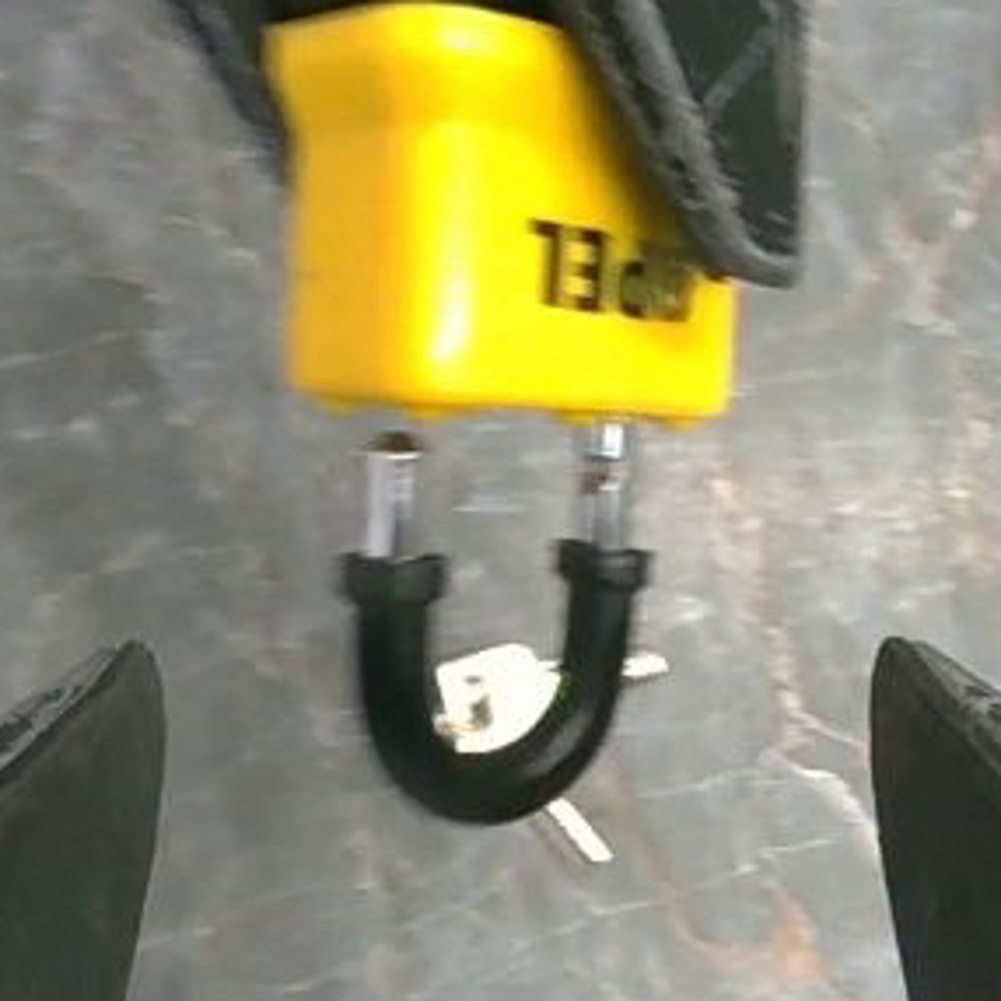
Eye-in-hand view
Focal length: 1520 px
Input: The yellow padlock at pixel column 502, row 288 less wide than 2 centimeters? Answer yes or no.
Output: No
